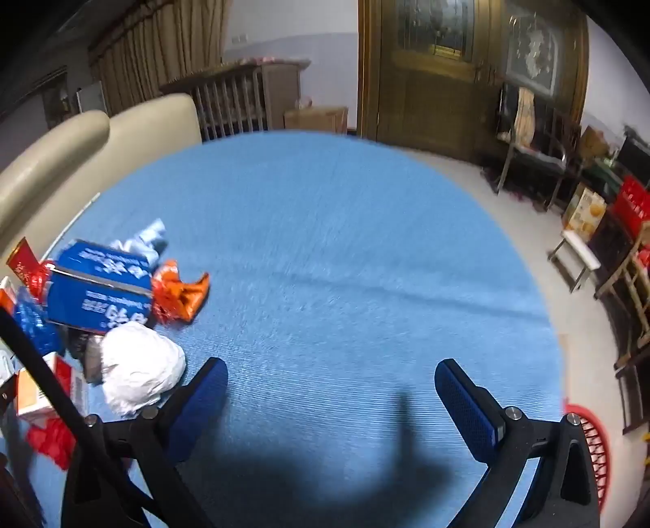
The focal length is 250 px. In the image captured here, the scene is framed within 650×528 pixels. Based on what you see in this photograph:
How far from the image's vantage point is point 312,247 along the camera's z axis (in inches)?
8.63

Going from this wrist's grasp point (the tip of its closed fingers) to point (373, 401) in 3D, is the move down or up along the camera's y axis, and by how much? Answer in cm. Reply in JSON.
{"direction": "down", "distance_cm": 3.0}

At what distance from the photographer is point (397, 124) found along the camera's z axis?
1.939 meters

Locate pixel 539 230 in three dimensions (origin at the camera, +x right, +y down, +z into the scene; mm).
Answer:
(1507, -397, 1283)

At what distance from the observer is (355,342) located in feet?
0.520

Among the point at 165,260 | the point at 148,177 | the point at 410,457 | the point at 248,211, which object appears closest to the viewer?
the point at 410,457

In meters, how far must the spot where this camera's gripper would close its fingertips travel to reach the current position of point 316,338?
0.033

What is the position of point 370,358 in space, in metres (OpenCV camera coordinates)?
(0.026, 0.045, 0.151)

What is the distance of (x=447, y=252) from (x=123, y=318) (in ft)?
0.928

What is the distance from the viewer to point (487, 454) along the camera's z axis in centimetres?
5.6

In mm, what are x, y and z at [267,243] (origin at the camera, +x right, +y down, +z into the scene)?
(-57, -40, 224)

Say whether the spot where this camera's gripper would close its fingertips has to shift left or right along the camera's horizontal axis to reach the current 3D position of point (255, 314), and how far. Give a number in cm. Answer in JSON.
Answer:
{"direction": "left", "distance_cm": 5.4}

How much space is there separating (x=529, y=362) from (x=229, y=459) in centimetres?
21.5

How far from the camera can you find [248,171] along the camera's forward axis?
33.9 centimetres

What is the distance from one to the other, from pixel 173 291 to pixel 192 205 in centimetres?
18.4

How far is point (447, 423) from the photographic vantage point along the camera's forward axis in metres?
0.120

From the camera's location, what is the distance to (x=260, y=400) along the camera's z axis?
13.4cm

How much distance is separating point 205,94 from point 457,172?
2226 mm

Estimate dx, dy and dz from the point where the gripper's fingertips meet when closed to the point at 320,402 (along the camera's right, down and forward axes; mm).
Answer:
(-6, 31, 4)

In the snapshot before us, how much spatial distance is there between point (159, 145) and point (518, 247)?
5.824 feet

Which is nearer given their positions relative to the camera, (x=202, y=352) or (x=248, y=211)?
(x=202, y=352)

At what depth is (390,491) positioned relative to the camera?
97mm

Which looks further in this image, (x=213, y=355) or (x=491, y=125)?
(x=491, y=125)

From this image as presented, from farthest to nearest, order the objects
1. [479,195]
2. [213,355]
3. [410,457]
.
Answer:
[479,195] > [213,355] > [410,457]

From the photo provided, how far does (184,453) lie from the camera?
6.1 centimetres

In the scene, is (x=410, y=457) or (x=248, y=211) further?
(x=248, y=211)

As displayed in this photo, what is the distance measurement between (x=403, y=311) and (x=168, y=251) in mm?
237
